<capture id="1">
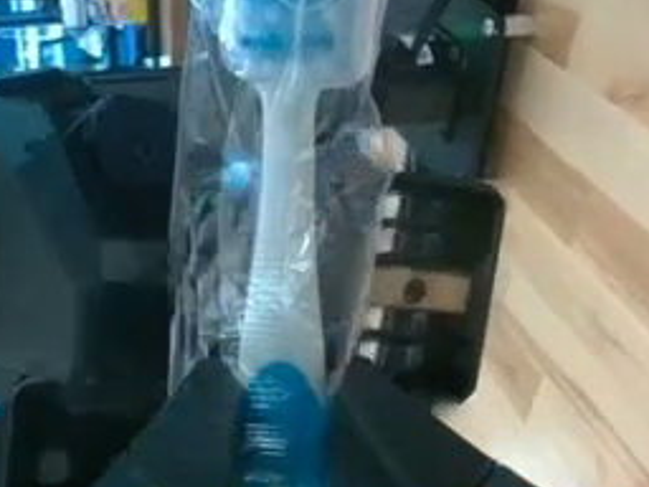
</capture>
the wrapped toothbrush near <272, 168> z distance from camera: 4.1in
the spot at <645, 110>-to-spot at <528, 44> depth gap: 3.3in
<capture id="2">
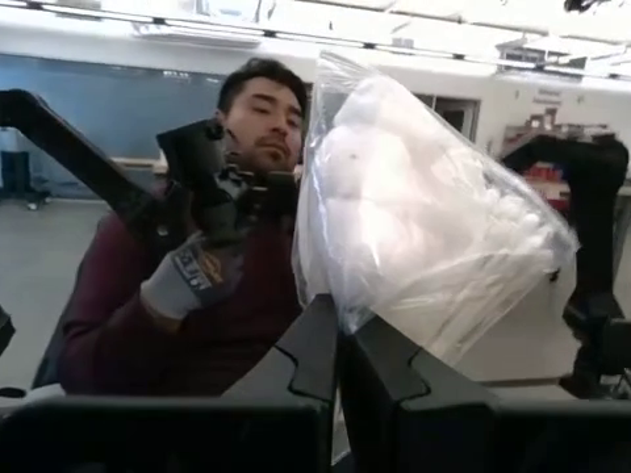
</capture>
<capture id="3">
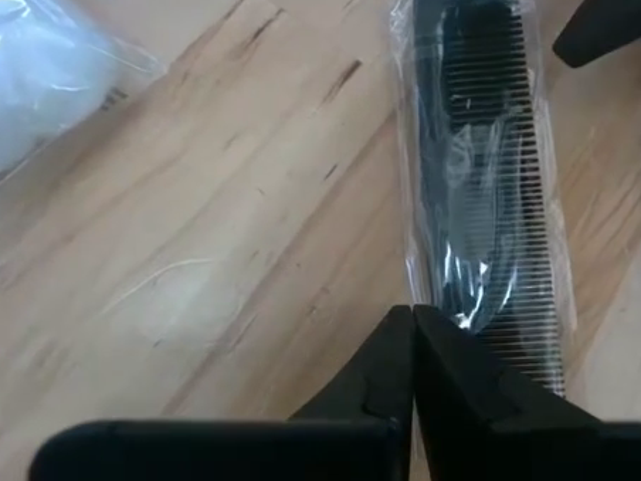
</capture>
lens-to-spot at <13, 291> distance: 4.2in
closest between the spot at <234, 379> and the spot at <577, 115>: The spot at <234, 379>
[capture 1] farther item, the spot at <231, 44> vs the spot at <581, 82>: The spot at <581, 82>
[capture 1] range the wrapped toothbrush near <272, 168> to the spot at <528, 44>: 16.5in
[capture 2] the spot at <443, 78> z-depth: 196.1in
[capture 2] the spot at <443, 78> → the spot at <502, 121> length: 34.3in
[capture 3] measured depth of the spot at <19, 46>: 4.0in
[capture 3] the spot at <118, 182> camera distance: 4.5in
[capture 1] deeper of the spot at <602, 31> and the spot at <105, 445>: The spot at <602, 31>
